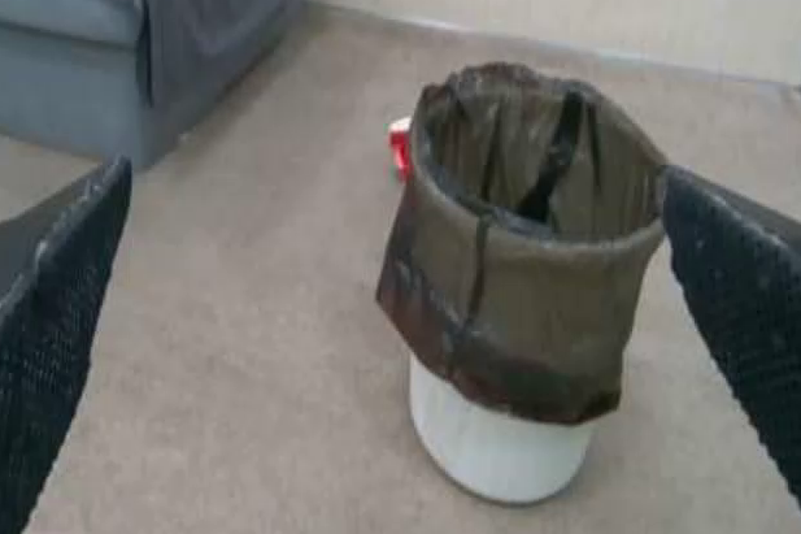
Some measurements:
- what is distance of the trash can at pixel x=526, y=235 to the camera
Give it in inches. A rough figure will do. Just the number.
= 20
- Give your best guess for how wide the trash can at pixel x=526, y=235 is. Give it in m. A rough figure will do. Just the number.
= 0.23
